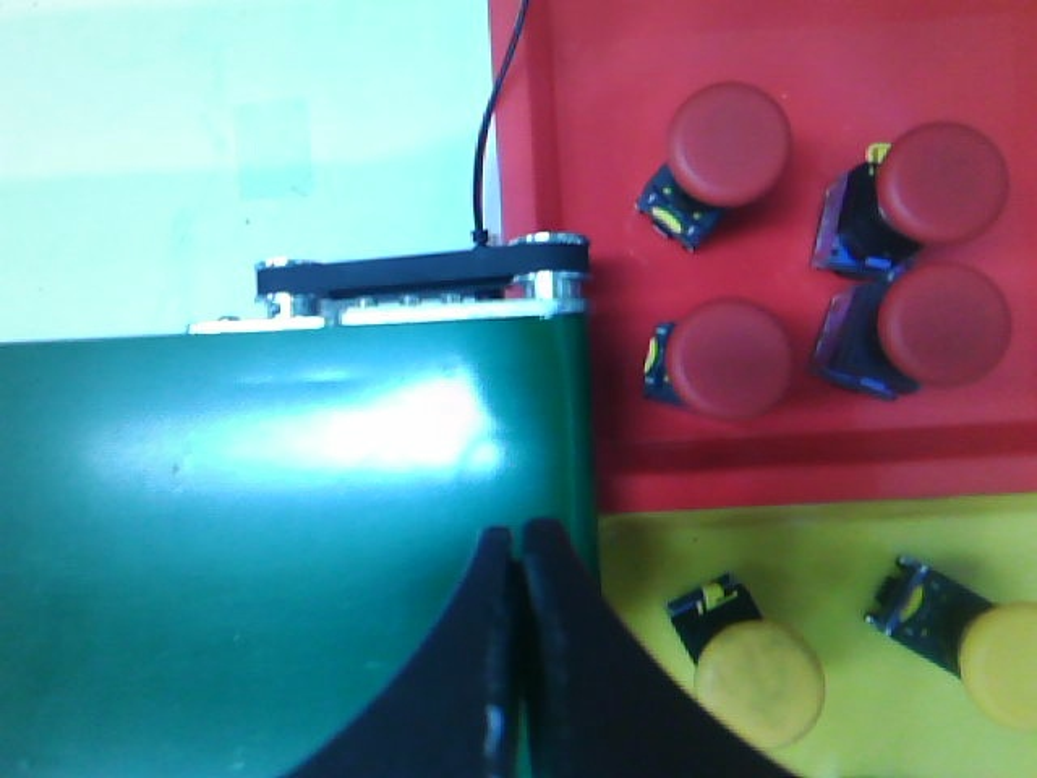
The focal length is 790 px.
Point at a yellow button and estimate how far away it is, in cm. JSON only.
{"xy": [757, 673], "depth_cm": 23.9}
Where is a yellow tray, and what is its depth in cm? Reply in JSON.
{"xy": [898, 717], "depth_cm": 30.9}
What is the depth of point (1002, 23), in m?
0.322
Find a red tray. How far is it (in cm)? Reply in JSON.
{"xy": [859, 72], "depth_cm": 32.4}
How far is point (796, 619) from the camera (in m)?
0.314
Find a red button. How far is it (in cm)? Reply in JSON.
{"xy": [729, 133], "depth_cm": 24.7}
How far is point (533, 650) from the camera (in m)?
0.088
